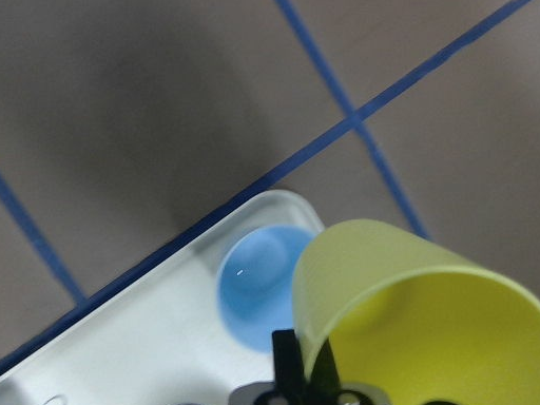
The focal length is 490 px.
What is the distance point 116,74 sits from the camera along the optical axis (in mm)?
343

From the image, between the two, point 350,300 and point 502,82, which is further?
point 502,82

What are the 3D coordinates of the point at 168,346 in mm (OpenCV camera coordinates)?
(-74, 104, 357)

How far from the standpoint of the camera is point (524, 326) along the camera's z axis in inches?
6.01

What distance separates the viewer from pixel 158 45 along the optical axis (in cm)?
34.9

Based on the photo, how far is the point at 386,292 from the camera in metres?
0.206

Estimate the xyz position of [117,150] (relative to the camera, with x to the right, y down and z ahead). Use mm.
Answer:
(-109, -37, 346)

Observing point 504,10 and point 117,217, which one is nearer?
point 117,217

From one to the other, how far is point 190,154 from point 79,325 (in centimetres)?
14.1

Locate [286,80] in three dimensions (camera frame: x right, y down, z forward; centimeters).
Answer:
(1.2, -9.4, 37.3)

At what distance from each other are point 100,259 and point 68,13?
17.4 centimetres

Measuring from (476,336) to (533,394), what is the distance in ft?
0.084

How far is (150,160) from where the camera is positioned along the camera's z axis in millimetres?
351

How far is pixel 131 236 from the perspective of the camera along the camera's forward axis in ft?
1.151

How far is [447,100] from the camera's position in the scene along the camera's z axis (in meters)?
0.406

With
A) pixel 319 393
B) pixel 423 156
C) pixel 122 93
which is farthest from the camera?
pixel 423 156

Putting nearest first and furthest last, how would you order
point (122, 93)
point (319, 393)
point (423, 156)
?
point (319, 393)
point (122, 93)
point (423, 156)

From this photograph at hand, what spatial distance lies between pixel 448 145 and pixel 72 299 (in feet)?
1.039

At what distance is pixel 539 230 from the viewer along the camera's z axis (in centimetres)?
43.5

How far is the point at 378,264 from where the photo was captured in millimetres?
145

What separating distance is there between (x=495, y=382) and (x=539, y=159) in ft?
1.070

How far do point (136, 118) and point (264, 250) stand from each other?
134mm

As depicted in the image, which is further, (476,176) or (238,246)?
(476,176)
